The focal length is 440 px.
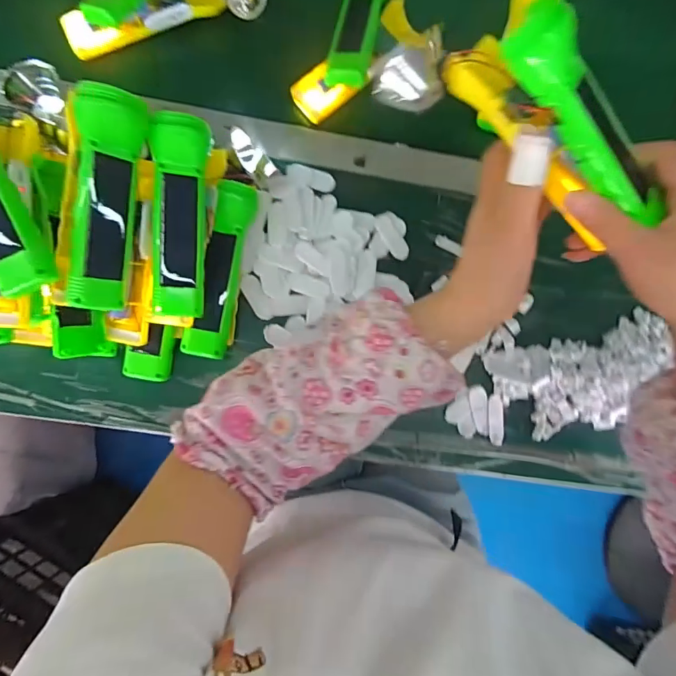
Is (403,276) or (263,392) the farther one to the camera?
(403,276)

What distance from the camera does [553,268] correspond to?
0.476 m

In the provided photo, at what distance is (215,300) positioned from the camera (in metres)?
0.425

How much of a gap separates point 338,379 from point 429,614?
0.154 m

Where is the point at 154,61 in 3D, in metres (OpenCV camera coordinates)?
(-0.205, -0.309, 0.491)

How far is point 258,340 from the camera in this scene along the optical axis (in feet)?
1.456

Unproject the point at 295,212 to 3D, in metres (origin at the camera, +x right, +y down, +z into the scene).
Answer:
(-0.043, -0.129, 0.452)

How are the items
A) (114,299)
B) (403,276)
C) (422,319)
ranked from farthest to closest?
(403,276) → (114,299) → (422,319)

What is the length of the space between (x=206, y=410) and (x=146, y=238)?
0.161 metres

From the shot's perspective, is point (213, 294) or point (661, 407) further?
point (213, 294)

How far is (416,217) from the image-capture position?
471 millimetres

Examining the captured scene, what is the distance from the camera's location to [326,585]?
0.903 ft

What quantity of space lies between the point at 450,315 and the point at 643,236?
5.01 inches

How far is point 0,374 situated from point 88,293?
0.176 meters

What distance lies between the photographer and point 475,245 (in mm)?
298

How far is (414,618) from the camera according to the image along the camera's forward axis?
25.4 cm

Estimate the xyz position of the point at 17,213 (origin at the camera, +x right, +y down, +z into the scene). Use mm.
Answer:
(-229, -89, 313)

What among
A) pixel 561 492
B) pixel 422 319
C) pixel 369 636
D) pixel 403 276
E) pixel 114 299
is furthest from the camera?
pixel 561 492

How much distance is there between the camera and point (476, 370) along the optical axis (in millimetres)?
466

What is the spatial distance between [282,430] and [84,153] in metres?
0.251

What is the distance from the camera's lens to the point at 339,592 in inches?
10.65

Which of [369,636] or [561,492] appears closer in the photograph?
[369,636]

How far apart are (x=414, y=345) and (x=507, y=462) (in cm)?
24.8
